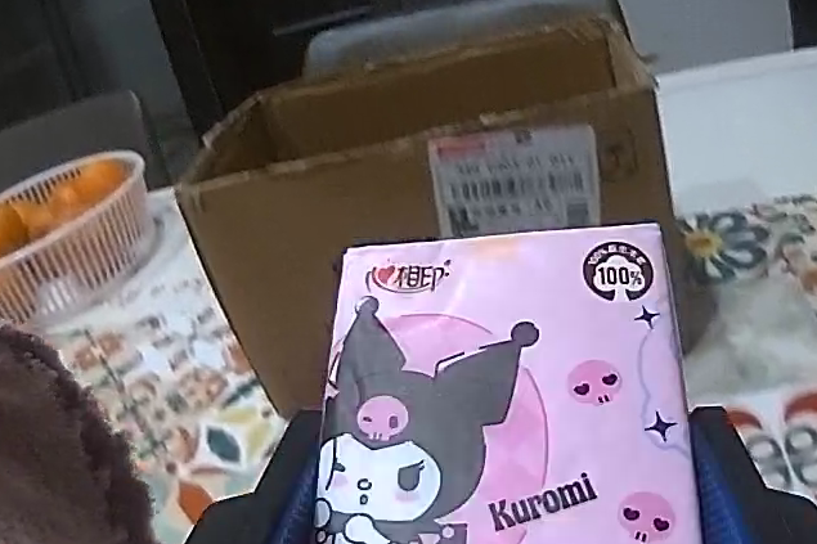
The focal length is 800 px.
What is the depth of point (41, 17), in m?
1.683
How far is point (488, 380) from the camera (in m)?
0.105
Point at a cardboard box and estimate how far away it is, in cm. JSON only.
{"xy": [313, 170], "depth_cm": 35.0}
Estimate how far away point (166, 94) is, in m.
1.787
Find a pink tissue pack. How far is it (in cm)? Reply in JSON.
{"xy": [506, 535], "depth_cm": 9.1}
